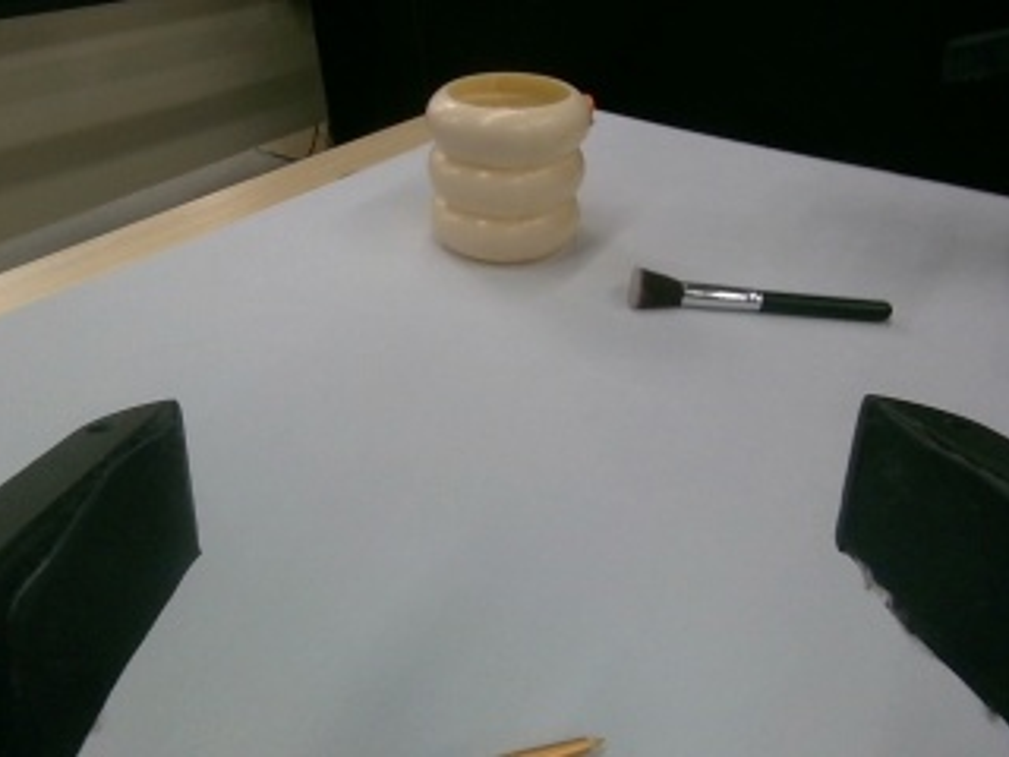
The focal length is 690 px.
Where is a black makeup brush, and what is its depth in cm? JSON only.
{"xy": [657, 291], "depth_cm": 40.4}
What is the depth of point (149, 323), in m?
0.400
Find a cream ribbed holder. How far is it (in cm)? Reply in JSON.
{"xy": [509, 118], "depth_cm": 39.4}
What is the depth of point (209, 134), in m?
1.694
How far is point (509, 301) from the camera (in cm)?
41.7
